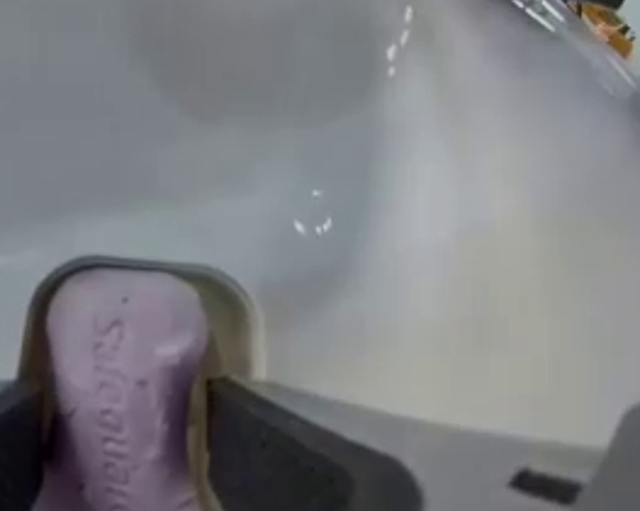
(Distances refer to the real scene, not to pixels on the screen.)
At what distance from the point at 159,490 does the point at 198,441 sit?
1.7 centimetres

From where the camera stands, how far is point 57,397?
2.94 inches

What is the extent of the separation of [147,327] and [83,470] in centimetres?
4.4

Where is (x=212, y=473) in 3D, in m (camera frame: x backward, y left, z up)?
(-0.095, 0.024, -0.061)

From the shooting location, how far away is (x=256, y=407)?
0.085 metres

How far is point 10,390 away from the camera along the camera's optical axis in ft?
0.221

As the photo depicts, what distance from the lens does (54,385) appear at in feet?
0.245

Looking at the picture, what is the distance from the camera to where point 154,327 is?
0.084m

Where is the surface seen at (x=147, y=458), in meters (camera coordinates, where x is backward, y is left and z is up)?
(-0.083, 0.038, -0.054)

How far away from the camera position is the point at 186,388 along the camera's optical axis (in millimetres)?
90

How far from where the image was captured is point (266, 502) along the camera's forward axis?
8.0 centimetres

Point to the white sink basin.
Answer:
(91, 98)

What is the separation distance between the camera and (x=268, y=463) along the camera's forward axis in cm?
7.9
